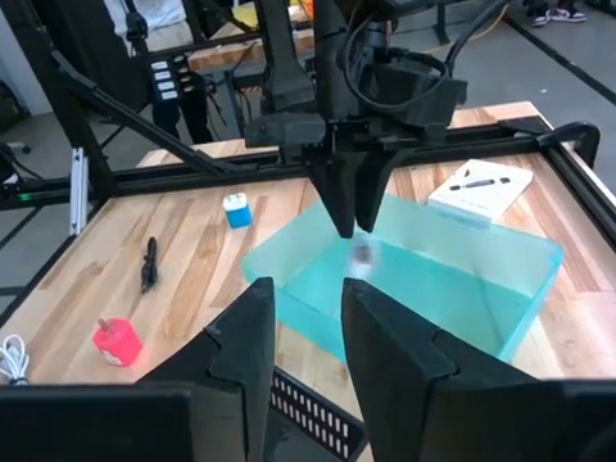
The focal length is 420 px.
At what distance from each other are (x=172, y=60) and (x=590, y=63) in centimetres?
307.9

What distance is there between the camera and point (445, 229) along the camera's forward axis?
0.46 m

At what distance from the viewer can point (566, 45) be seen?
11.823 ft

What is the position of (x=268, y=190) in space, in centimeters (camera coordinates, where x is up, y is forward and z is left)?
(6.7, 68.4, 6.6)

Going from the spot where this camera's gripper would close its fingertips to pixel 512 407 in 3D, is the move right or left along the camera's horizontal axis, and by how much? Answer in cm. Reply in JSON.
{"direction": "right", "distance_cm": 2.0}

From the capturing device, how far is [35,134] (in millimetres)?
3802

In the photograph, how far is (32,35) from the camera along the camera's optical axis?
0.58 m

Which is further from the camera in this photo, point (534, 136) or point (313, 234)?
point (534, 136)

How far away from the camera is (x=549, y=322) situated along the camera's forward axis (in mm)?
400

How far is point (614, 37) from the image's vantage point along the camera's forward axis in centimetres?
352.2

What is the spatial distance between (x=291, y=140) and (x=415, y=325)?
0.21m

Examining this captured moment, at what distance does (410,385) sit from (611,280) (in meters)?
0.46

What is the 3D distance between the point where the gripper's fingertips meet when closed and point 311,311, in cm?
27.6

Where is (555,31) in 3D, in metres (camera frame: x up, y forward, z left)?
(1.830, 3.970, -2.255)

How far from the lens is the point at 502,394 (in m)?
0.05

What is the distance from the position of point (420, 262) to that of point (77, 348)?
0.41 metres

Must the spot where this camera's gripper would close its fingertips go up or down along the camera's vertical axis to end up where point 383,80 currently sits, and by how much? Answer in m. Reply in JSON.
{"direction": "up", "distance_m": 0.127}

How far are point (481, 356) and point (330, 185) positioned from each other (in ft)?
0.89

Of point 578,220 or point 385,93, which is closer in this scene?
point 385,93

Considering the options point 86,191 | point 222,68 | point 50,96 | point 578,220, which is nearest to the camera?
point 578,220

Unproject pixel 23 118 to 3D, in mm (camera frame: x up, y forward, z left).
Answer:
(1186, 4135, 2995)

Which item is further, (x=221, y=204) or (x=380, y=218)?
(x=221, y=204)

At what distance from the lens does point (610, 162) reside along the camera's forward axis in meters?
2.16

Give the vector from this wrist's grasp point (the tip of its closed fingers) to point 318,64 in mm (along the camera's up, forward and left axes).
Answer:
(144, 207, -6)

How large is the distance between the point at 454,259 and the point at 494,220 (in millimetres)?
91

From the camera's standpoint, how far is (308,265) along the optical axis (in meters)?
0.52

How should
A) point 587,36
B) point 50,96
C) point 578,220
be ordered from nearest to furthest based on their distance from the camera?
point 578,220, point 50,96, point 587,36
